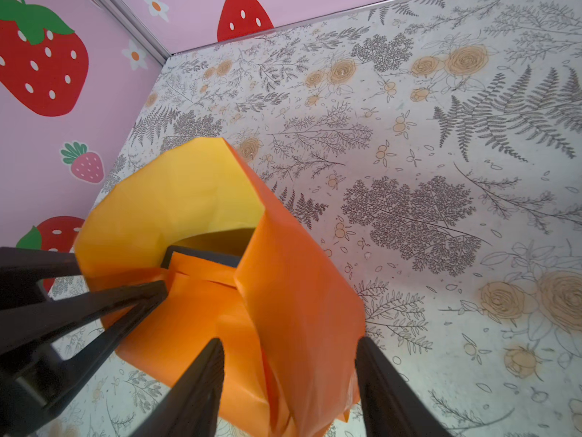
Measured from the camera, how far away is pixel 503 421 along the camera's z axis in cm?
17.6

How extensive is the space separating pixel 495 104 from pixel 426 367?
9.67 inches

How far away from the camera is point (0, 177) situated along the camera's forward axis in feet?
1.489

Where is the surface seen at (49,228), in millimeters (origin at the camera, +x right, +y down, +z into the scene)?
(-523, 19, 526)

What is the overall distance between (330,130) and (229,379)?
289 millimetres

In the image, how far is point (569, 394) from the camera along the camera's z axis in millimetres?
167

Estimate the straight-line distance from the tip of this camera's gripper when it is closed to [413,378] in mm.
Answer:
165

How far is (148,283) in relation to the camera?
142 millimetres

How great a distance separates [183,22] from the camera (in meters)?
0.547

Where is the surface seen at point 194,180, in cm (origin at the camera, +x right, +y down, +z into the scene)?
(-5.7, -2.1, 14.5)

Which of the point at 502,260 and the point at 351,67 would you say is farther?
the point at 351,67

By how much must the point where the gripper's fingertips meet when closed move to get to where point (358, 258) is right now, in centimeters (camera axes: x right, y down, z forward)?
(7.0, -1.1, 15.8)

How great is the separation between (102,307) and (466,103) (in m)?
0.347

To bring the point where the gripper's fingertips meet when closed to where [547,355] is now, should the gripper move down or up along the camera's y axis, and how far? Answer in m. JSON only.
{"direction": "down", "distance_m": 0.042}

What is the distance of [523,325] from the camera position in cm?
18.7

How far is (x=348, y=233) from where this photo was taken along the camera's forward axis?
0.876ft

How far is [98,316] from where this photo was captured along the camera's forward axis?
113 millimetres

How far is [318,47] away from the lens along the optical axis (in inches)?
15.27

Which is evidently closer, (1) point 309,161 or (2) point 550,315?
(2) point 550,315

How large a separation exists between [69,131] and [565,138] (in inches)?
31.42

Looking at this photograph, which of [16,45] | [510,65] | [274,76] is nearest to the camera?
[510,65]

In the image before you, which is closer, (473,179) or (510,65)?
(473,179)

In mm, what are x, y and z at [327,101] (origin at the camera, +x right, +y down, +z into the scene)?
(52, -153, 342)

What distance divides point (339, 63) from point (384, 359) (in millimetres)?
378

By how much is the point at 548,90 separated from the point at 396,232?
18.9 centimetres

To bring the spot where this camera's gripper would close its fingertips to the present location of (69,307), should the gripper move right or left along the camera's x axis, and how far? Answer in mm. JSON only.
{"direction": "left", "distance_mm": 94}

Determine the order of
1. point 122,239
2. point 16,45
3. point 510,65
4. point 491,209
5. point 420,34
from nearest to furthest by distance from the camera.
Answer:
1. point 122,239
2. point 491,209
3. point 510,65
4. point 420,34
5. point 16,45
